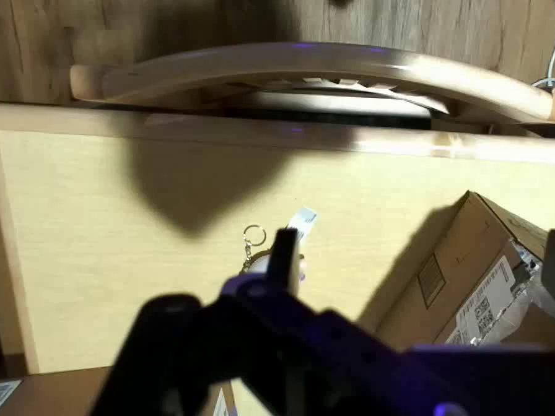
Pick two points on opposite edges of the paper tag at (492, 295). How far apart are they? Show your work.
True span ≈ 7.1 cm
Edge pixels: (461, 336), (512, 271)
Span in pixels = √((512 − 461)² + (336 − 271)²) = 83 px
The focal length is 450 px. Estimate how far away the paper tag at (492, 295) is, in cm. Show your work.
Distance from the camera = focal length × true span ÷ span in pixels = 450 × 7.1 ÷ 83 = 38.5 cm
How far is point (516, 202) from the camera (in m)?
0.55
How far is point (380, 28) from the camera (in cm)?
125.5
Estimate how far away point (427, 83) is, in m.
0.40
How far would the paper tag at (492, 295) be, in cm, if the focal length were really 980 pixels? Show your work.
Distance from the camera = focal length × true span ÷ span in pixels = 980 × 7.1 ÷ 83 = 83.8 cm
